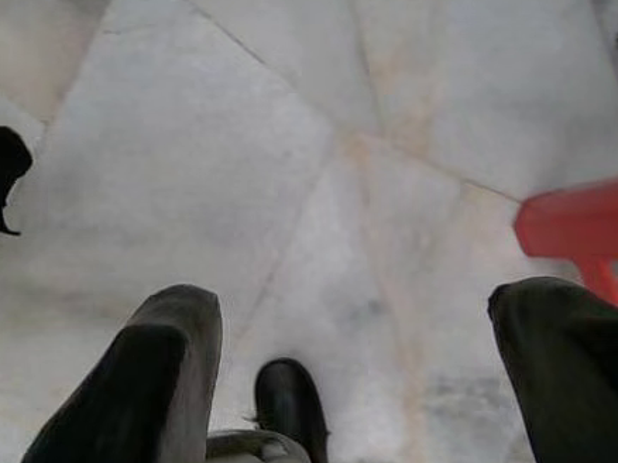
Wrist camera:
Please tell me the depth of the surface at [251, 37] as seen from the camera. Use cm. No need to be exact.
71 centimetres
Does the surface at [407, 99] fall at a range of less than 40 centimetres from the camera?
no
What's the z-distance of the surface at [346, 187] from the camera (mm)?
689 millimetres
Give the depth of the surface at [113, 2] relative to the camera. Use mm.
718 millimetres
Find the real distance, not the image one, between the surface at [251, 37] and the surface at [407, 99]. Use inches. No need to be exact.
8 inches
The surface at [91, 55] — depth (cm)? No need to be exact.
72 centimetres
